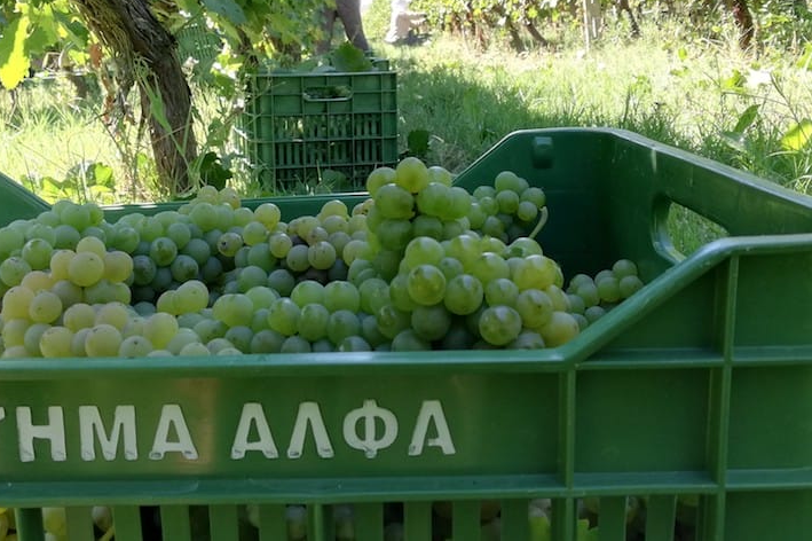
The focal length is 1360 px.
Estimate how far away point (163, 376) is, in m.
1.30
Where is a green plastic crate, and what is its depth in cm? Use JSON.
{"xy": [320, 127], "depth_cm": 274.9}
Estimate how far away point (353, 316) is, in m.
1.41
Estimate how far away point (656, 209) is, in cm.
160.1
